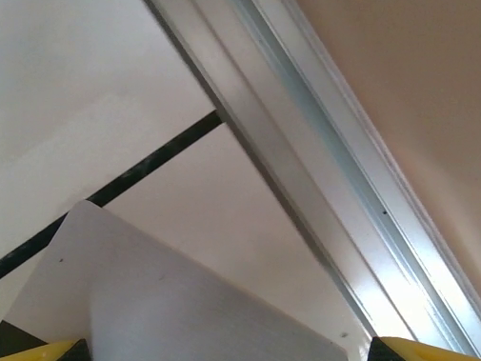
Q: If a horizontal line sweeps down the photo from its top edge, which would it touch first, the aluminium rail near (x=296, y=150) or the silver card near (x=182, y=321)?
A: the aluminium rail
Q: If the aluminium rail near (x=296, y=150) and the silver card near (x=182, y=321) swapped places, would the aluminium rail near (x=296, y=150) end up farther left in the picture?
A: yes
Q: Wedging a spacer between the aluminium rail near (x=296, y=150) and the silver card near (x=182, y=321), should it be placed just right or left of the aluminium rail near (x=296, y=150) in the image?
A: left
